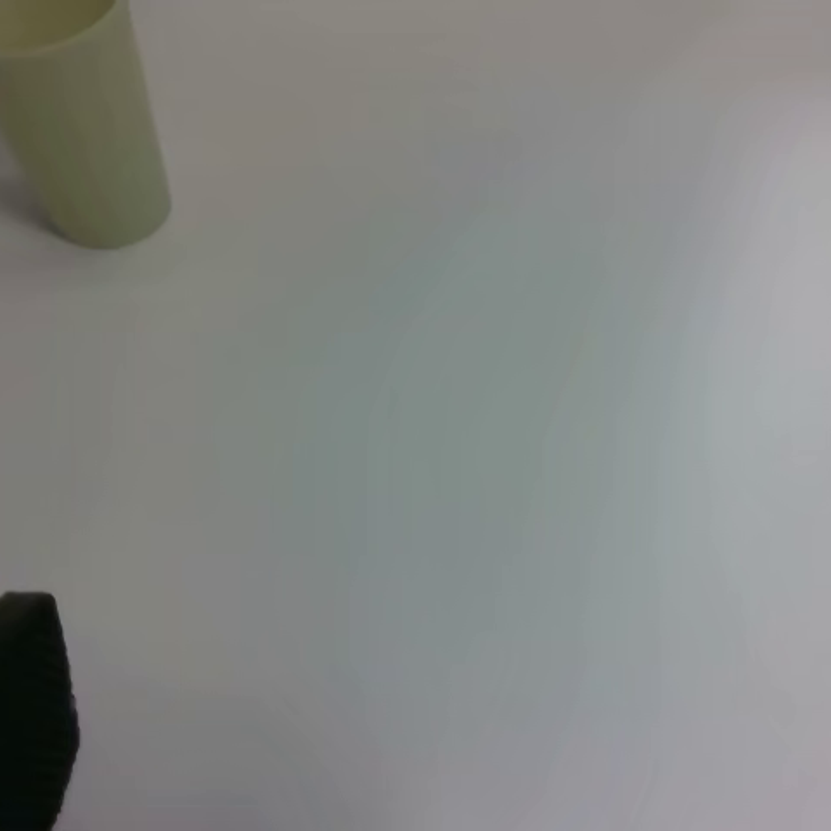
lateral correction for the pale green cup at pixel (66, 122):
Left.
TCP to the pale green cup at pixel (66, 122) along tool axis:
27 cm.
